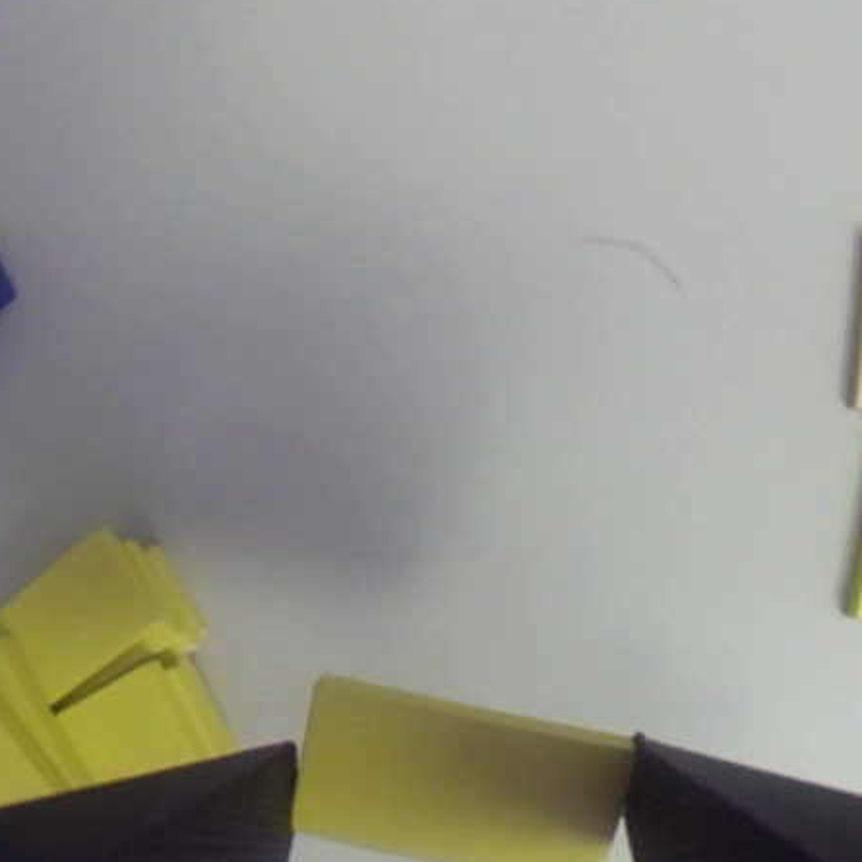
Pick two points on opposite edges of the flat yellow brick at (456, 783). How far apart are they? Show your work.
True size: about 5.0 cm
Endpoints: (301, 752), (618, 817)
Apparent size = sqrt((618 - 301)^2 + (817 - 752)^2) = 324 px
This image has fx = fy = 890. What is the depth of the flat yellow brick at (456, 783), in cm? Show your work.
Distance = focal length * true size / apparent size = 890 * 5.0 / 324 = 13.7 cm
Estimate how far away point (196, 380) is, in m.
0.177
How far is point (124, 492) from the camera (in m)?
0.177
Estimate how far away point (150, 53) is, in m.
0.183
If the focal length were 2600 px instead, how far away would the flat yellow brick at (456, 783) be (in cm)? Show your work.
Distance = focal length * true size / apparent size = 2600 * 5.0 / 324 = 40.1 cm
